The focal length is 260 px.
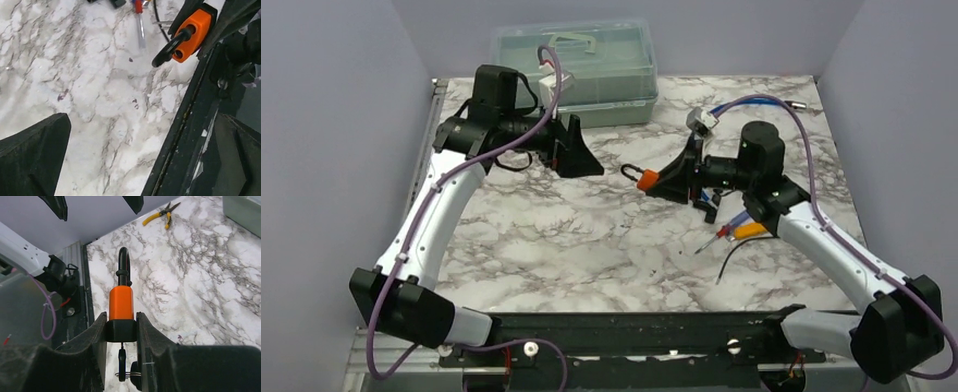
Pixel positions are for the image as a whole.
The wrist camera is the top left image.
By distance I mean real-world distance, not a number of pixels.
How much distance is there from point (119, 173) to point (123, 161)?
0.02m

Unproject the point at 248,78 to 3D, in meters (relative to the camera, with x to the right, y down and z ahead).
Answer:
(0.308, -0.051, 0.647)

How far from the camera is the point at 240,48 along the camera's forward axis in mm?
566

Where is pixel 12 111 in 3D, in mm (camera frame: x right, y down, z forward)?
(-173, 20, 395)

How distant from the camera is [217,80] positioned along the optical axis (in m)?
0.59

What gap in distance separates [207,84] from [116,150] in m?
0.26

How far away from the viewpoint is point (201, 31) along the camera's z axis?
0.20 meters

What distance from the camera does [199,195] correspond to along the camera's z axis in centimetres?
52.3

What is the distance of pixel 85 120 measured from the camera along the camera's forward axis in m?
0.44

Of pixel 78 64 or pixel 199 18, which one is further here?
pixel 78 64

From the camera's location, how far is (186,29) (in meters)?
0.20

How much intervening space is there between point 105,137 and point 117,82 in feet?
0.34

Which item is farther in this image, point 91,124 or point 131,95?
point 131,95

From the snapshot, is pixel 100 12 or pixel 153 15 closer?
pixel 100 12

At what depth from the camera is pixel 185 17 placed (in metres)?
0.22

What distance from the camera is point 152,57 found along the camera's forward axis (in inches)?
20.59

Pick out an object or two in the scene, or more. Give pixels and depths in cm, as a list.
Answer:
- padlock (190, 35): 19.7 cm

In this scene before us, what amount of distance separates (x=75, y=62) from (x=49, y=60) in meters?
0.04
